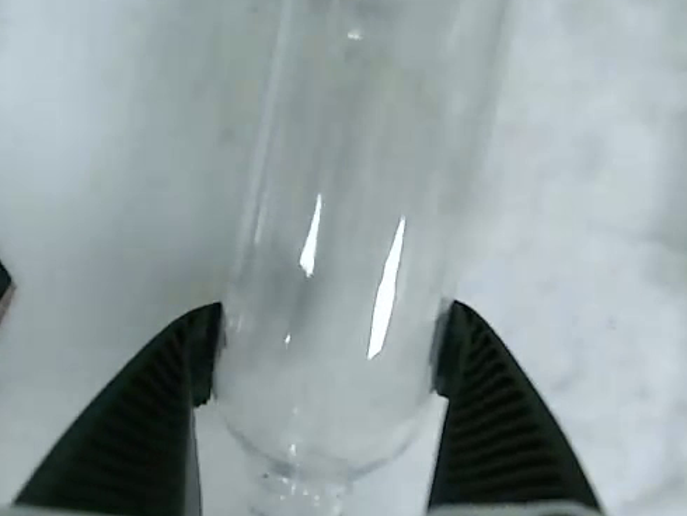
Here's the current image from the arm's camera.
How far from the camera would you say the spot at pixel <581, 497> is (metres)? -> 0.09 metres
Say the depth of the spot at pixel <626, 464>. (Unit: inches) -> 6 inches
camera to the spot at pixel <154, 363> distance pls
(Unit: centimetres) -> 11 centimetres
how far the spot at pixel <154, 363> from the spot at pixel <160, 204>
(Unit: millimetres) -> 53 millimetres
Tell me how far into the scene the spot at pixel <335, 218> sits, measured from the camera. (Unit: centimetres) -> 15 centimetres
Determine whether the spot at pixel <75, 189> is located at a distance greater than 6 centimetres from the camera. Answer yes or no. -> yes
